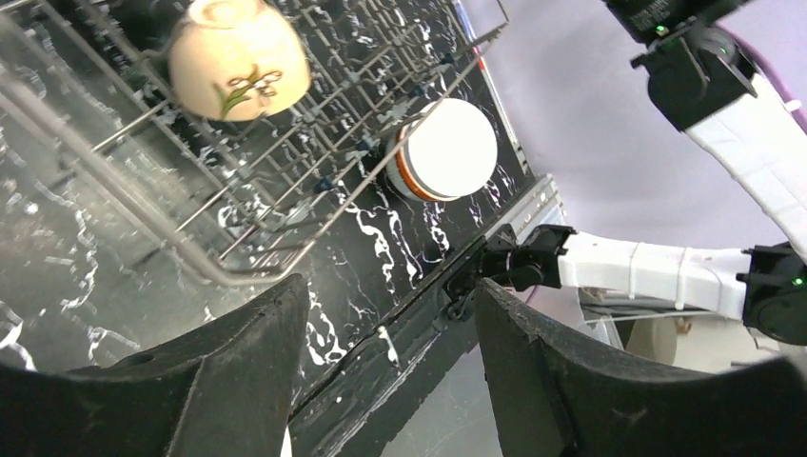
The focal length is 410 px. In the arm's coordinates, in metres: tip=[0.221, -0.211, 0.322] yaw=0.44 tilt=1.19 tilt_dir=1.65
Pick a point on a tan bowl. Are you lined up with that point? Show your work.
Tan bowl: at (239, 70)
Going straight down, the gripper lands at: (173, 295)
Error right in the image ≈ 0.000 m
Error up in the image ≈ 0.167 m
Image right, in the arm's axes = (cos(yaw), sin(yaw)) = (cos(0.44), sin(0.44)) = (0.905, 0.426)
Image up, in the arm's axes = (-sin(yaw), cos(yaw)) = (-0.426, 0.905)
Move = error right × image right + error up × image up = 0.000 × (0.905, 0.426) + 0.167 × (-0.426, 0.905) = (-0.071, 0.151) m
New position = tip + move = (0.221, -0.211) + (-0.071, 0.151) = (0.150, -0.060) m
Length of the move = √((-0.071)² + 0.151²) = 0.167 m
Lined up (within 0.02 m)? 0.167 ≥ 0.02, so no
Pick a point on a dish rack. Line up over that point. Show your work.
Dish rack: at (284, 186)
Going straight down, the gripper lands at: (173, 295)
Error right in the image ≈ 0.103 m
Error up in the image ≈ 0.124 m
Image right, in the arm's axes = (cos(yaw), sin(yaw)) = (cos(0.44), sin(0.44)) = (0.905, 0.426)
Image up, in the arm's axes = (-sin(yaw), cos(yaw)) = (-0.426, 0.905)
Move = error right × image right + error up × image up = 0.103 × (0.905, 0.426) + 0.124 × (-0.426, 0.905) = (0.040, 0.156) m
New position = tip + move = (0.221, -0.211) + (0.040, 0.156) = (0.261, -0.055) m
Length of the move = √(0.040² + 0.156²) = 0.161 m
Lined up already (within 0.02 m)? 0.161 ≥ 0.02, so no
